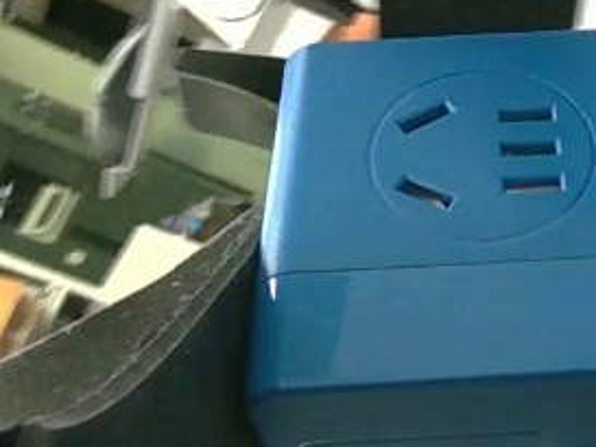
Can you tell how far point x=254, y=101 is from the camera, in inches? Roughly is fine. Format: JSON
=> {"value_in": 9}
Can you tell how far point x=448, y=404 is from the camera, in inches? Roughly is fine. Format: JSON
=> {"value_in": 4}
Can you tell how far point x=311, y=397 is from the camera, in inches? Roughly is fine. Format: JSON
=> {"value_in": 4}
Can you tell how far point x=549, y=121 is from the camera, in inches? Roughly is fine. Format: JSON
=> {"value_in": 5}
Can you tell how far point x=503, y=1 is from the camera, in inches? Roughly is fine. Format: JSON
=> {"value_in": 8}
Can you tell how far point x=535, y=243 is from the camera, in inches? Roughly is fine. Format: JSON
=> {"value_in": 5}
